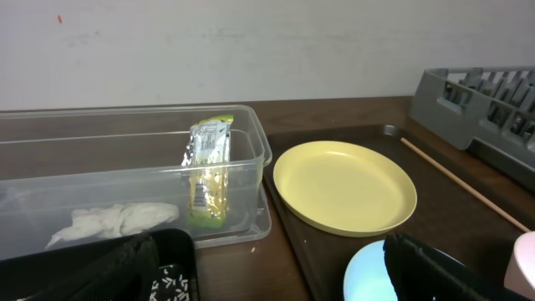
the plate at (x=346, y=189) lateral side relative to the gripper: right
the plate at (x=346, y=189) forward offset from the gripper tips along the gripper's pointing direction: 9 in
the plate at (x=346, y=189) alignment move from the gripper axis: 4 in to the right, then 5 in down
